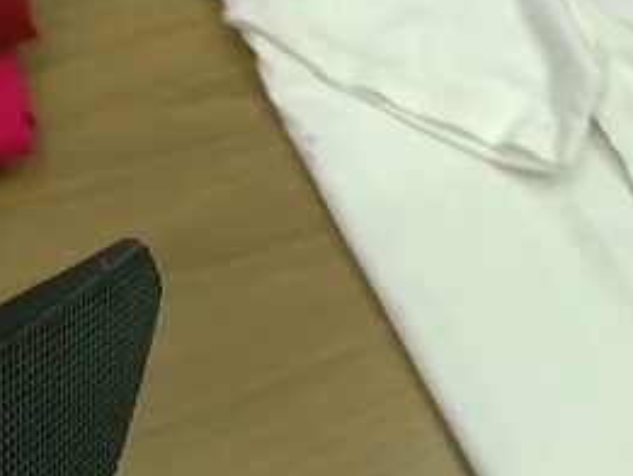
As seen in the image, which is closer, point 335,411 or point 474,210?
point 335,411

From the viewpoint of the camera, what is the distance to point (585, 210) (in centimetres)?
43.1

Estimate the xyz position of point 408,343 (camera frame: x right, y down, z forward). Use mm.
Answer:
(39, 43, 397)

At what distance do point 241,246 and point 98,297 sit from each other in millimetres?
283

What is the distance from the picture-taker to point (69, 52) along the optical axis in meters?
0.455

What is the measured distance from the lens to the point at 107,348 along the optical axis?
137 millimetres

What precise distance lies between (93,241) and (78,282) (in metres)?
0.287

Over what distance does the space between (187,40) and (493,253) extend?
180 millimetres

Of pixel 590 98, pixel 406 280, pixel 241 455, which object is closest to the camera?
pixel 241 455

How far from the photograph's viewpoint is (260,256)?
41.4 centimetres

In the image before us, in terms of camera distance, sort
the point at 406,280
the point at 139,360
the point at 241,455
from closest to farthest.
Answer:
the point at 139,360, the point at 241,455, the point at 406,280

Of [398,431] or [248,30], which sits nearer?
[398,431]

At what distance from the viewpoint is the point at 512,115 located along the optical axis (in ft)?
1.487

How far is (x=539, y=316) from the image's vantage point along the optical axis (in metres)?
0.406

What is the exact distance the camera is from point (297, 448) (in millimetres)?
379

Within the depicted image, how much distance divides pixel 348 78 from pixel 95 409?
338mm

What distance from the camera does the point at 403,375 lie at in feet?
1.295

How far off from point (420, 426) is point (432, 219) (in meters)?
0.092

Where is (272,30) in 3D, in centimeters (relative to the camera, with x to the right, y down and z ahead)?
(-2.1, -10.1, 46.0)

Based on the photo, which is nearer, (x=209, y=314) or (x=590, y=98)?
(x=209, y=314)

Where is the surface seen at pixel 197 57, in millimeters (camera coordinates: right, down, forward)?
(-56, -87, 460)

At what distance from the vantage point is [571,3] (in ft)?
1.596
